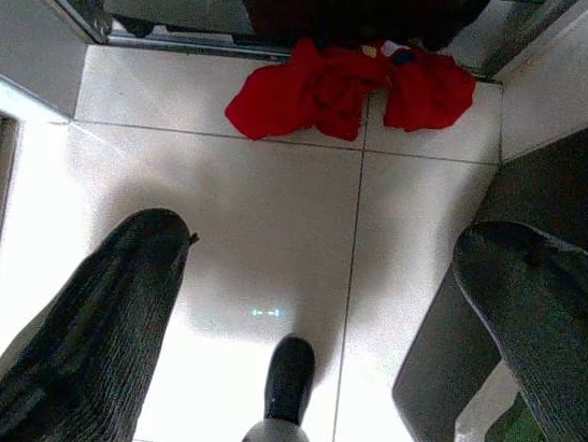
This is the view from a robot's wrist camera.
Need to know if the spot at pixel <233, 330> is further from the camera than the spot at pixel <178, 255>. Answer yes or no.
yes

Compared with the spot at pixel <304, 219>, is the spot at pixel <68, 331> farther from the camera? Answer yes or no.
no

Estimate, in the real 3D scene, the distance from the spot at pixel <178, 255> to the spot at pixel <233, 330>.
60.5 cm

